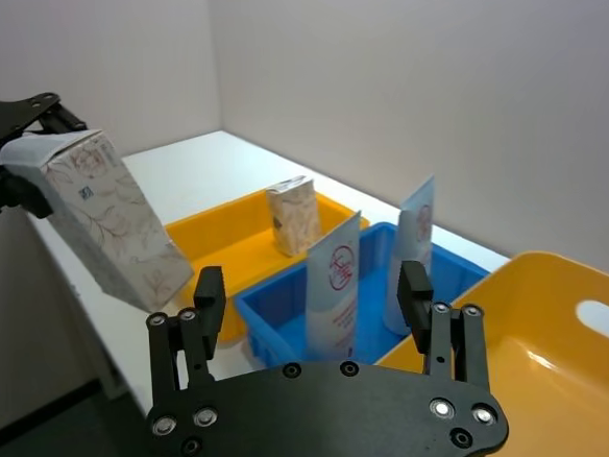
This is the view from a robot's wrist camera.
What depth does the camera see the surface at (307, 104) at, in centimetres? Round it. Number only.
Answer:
76
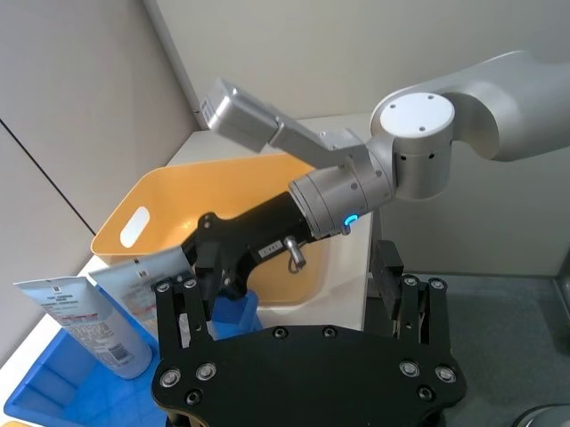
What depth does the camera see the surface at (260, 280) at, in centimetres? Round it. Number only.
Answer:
40
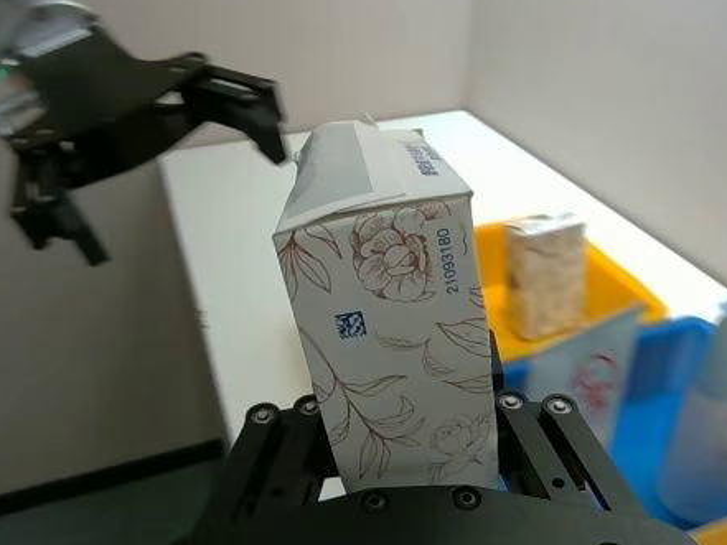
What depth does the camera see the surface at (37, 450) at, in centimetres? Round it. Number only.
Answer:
118
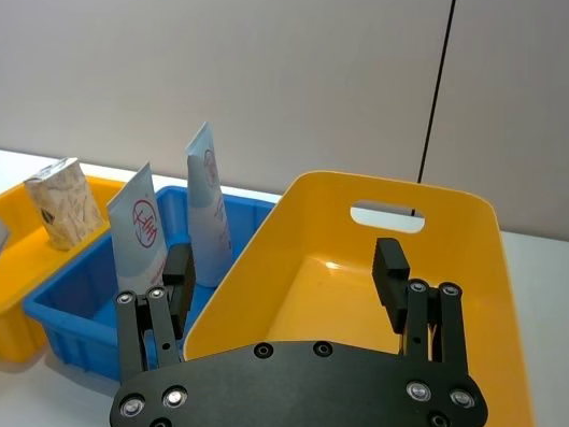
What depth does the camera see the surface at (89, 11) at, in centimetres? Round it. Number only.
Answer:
57
